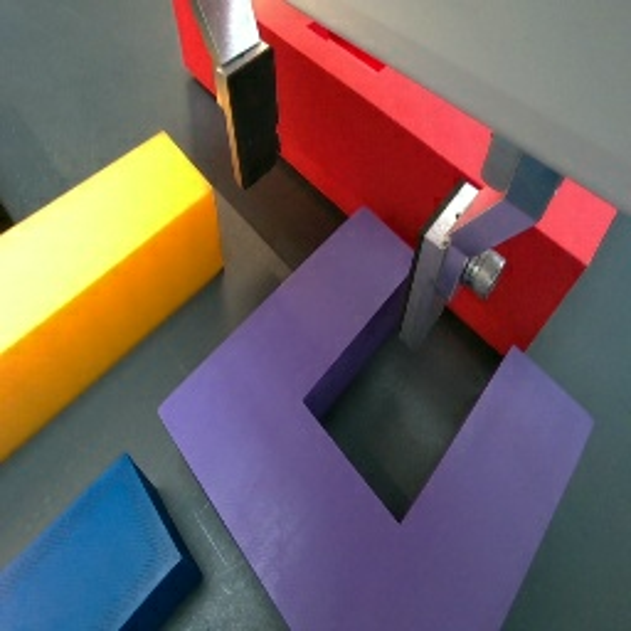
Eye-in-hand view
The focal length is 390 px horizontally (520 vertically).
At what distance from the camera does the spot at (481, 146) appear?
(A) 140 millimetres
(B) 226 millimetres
A
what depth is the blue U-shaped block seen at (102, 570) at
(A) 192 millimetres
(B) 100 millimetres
B
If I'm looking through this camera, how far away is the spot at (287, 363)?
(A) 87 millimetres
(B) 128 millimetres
B
